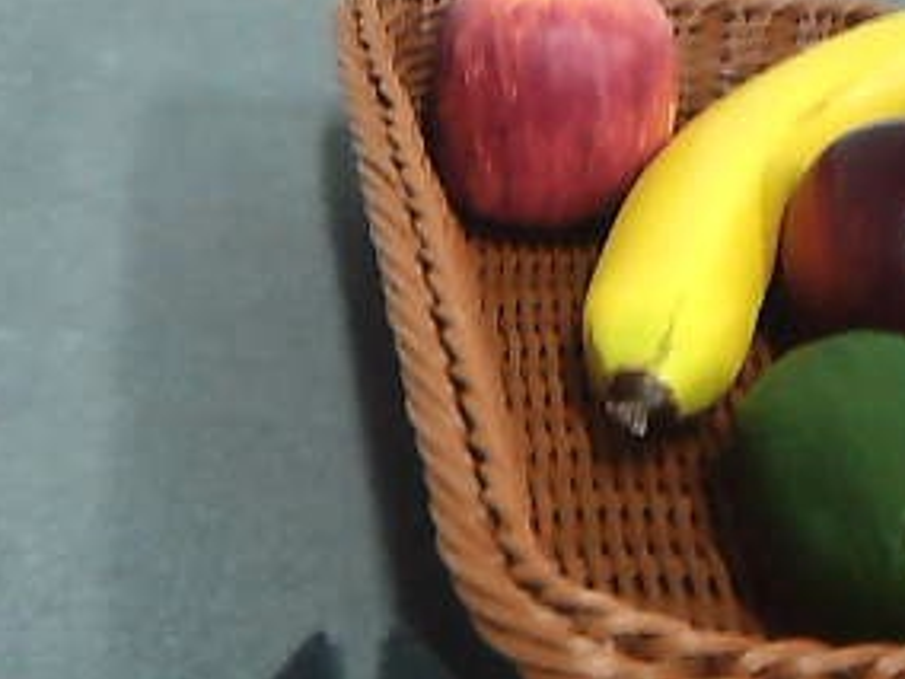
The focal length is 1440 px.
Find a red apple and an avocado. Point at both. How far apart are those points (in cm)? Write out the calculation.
Red apple: at (552, 103), depth ≈ 38.1 cm
Avocado: at (900, 502), depth ≈ 26.0 cm
Offset in the image plane ≈ 10.1 cm
Depth offset = 38.1 - 26.0 = 12.1 cm
Distance = √(offset in the image plane² + depth offset²) = √(10.1² + 12.1²) = 15.8 cm
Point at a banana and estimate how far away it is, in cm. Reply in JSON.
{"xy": [689, 259], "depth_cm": 33.9}
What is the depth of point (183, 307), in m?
0.39
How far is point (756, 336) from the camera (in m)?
0.38
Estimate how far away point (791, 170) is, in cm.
37.6
